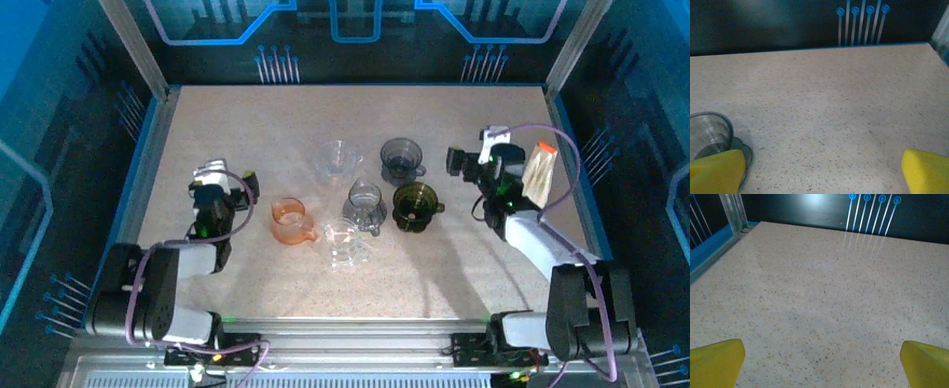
Measured left/right from the fingertips, the smoky dripper at x=710, y=135 sits 16.2cm left.
